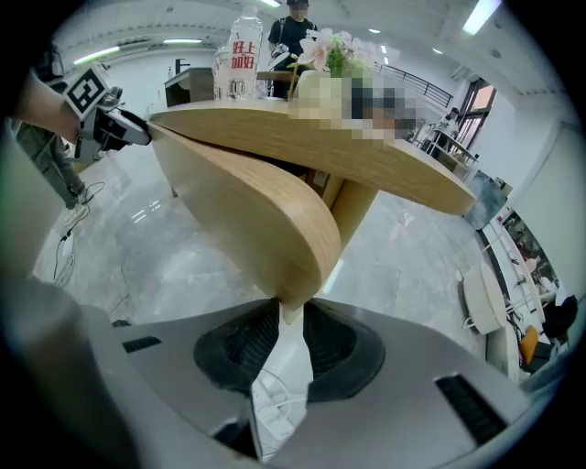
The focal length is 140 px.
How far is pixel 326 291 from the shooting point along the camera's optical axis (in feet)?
1.466

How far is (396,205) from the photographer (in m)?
0.943

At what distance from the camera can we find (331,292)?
17.63 inches

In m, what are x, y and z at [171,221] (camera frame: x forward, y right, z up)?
(0.528, -0.564, 0.049)

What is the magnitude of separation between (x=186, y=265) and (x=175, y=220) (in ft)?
0.864

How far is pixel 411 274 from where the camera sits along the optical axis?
21.35 inches

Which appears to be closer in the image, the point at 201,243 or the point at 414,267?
the point at 201,243

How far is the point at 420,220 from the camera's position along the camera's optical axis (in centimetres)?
89.3

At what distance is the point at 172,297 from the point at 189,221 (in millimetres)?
341

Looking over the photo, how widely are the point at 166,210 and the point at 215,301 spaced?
55.3cm

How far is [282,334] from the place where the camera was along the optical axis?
1.140 ft

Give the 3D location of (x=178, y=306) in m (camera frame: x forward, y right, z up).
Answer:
(0.333, -0.360, -0.237)

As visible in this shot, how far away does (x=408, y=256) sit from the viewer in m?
0.613

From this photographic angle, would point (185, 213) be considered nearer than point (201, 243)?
No

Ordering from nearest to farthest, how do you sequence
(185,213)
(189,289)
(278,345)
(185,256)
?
(278,345) < (189,289) < (185,256) < (185,213)

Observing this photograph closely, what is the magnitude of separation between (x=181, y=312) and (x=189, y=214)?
43.8 cm

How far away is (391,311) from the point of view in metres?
0.420

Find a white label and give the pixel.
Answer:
(241, 55)
